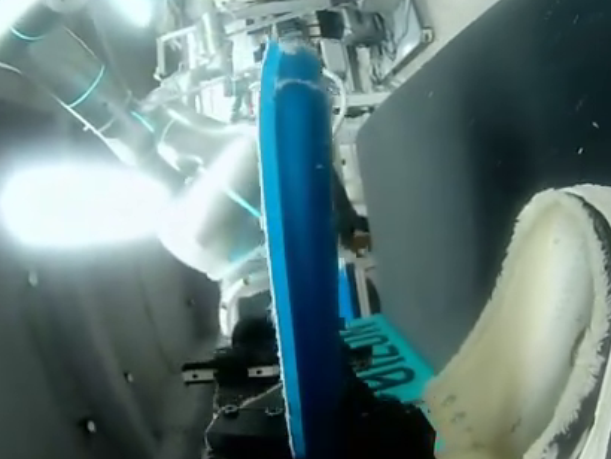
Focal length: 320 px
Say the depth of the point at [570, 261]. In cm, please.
10.7cm
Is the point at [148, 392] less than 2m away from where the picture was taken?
nope
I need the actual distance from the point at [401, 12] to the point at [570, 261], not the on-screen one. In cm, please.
187.2cm
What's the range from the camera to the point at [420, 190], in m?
0.358m
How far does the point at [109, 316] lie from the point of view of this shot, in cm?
293.2cm
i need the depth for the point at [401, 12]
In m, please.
1.425m
